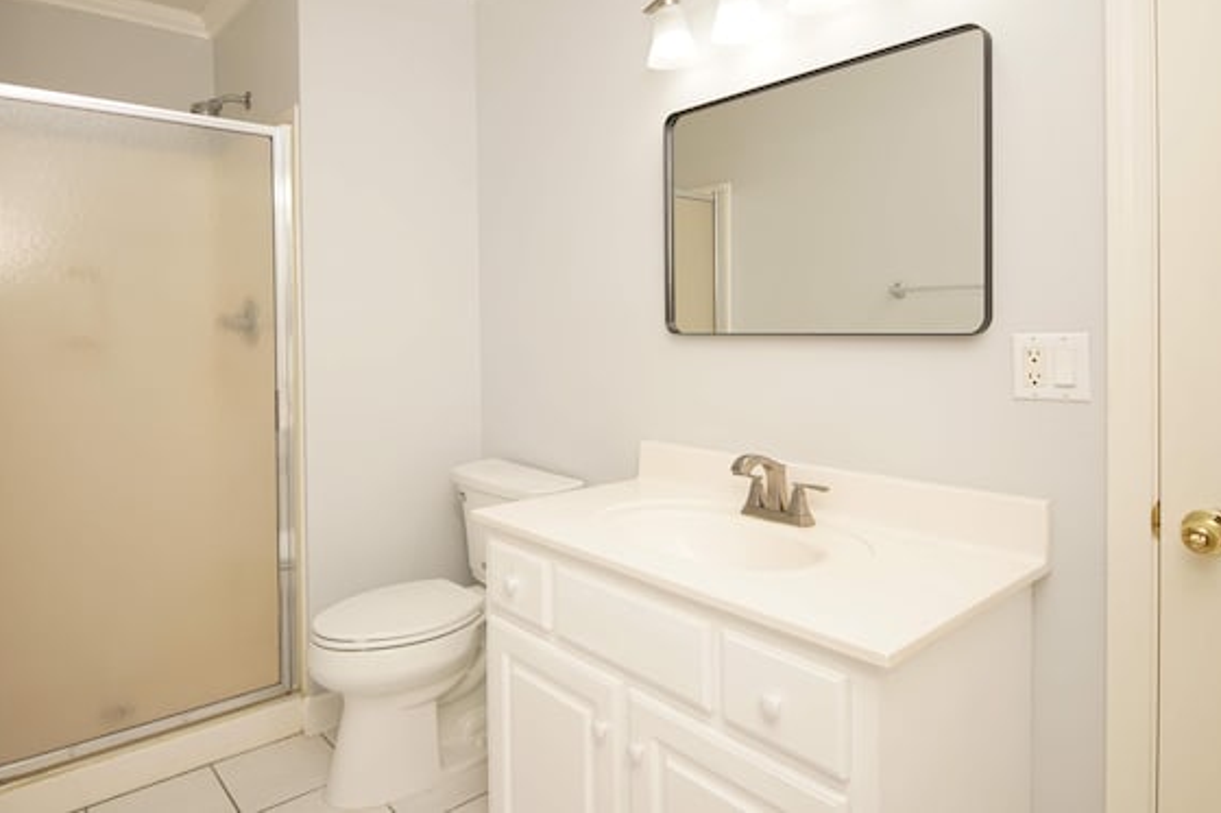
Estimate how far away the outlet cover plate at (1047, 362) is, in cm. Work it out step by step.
Endpoints: (1012, 366), (1090, 366)
Physical span ≈ 13.0 cm
Span in the image = 1090 − 1012 = 78 px
Focal length ≈ 730 px
Depth = focal length × physical span / span in the image = 730 × 13.0 / 78 = 121.7 cm
